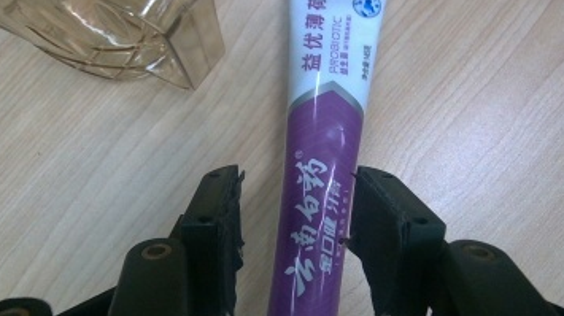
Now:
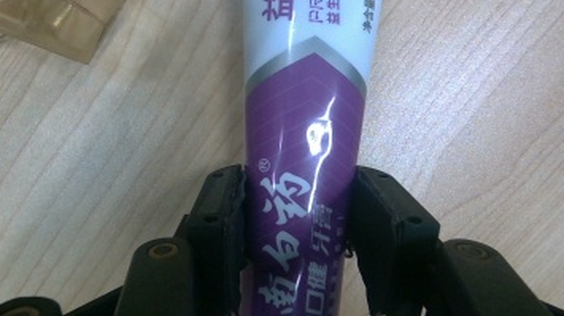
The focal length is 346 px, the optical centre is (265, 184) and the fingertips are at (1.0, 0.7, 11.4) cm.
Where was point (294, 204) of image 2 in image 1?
[316, 178]
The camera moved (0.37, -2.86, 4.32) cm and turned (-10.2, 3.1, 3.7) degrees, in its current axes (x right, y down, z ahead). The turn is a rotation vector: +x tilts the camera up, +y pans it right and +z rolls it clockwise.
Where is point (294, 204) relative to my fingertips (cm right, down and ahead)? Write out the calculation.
Same point in image 1: (316, 178)
Lens distortion: small
Corrected for the turn = (316, 178) rotated by (10.2, -3.1, -3.7) degrees = (295, 113)
Disparity in y = 113 − 204 = -91 px
Pixels from centre = 113 − 184 = -71 px
Depth = (focal length × move down − pixels from centre × move ahead) ÷ disparity = (346 × (-2.86) − (-71) × 4.32) ÷ (-91) = (-989.56 − (-306.72)) ÷ (-91) = -682.84 ÷ (-91) = 7.5 cm
Right of the camera = (x − centre x) × depth ÷ focal length = (294 − 265) × 7.5 ÷ 346 = 0.6 cm
Down from the camera = (y − centre y) × depth ÷ focal length = (204 − 184) × 7.5 ÷ 346 = 0.4 cm
Offset = (right, down, depth) − fingertips = (0.6, 0.4, 7.5) − (1.0, 0.7, 11.4) = (-0.4, -0.3, -3.9) cm
Would the fingertips close on that exact spot? maybe
